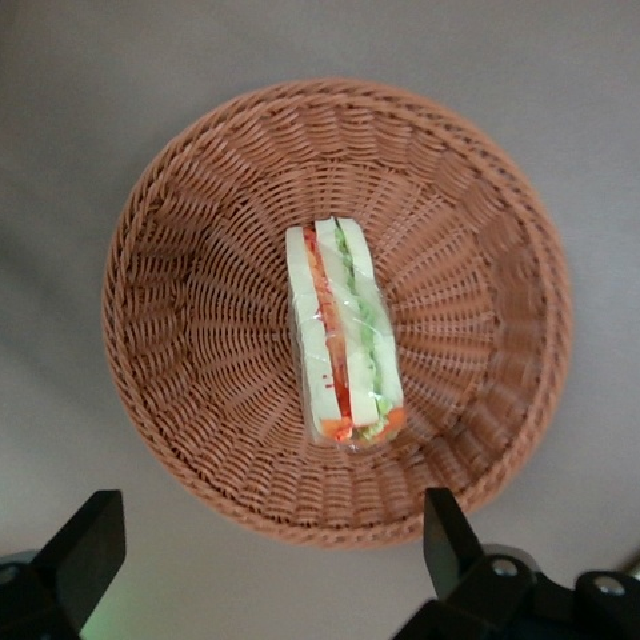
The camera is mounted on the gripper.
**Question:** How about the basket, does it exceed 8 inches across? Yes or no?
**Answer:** Yes

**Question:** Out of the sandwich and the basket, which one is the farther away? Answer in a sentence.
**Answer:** The basket is more distant.

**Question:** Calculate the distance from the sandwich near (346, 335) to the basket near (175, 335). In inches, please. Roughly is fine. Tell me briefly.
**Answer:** Somewhere around 6 inches.

